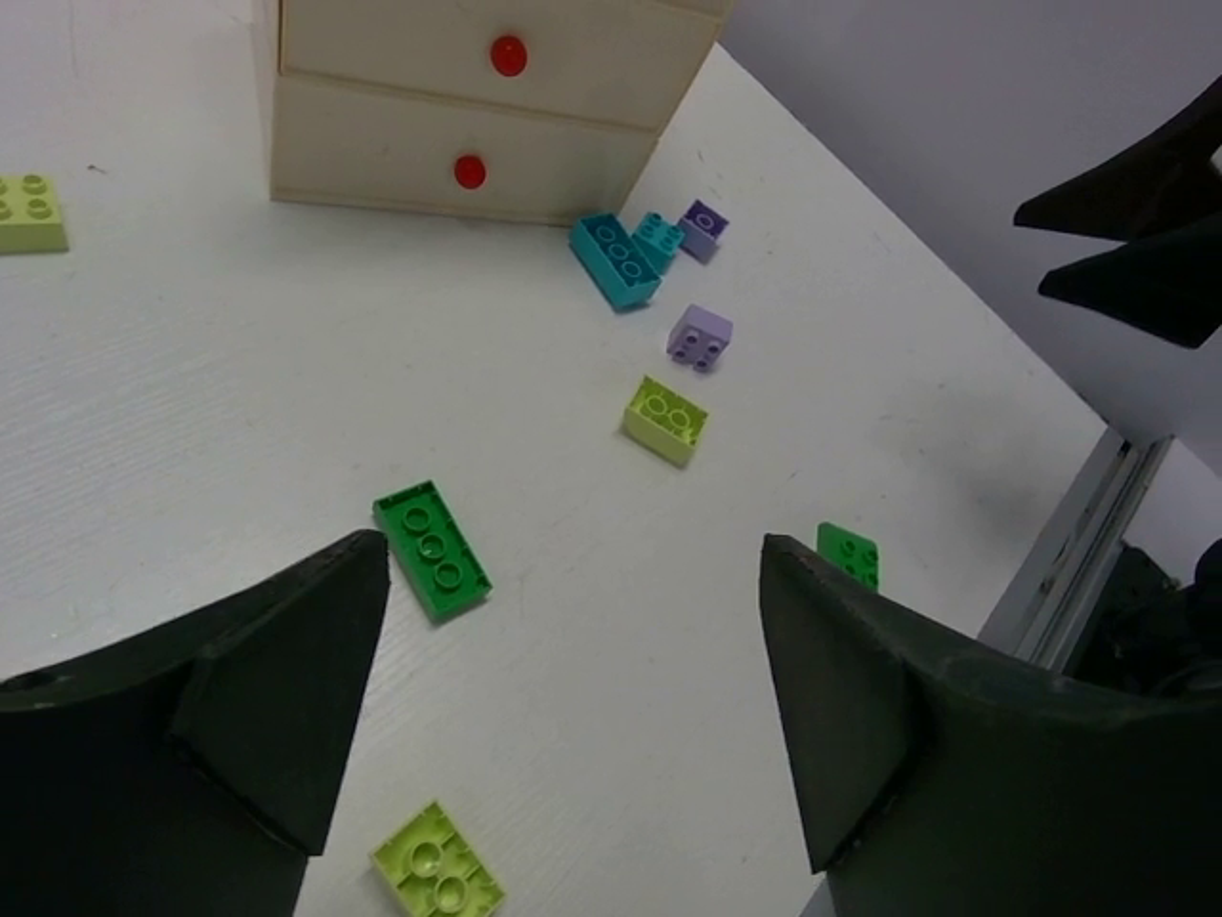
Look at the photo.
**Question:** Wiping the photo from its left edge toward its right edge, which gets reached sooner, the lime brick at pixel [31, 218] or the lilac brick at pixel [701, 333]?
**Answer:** the lime brick

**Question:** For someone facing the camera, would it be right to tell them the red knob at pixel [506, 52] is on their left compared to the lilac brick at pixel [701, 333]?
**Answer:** no

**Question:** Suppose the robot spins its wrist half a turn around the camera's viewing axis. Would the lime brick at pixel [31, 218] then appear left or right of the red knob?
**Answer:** right

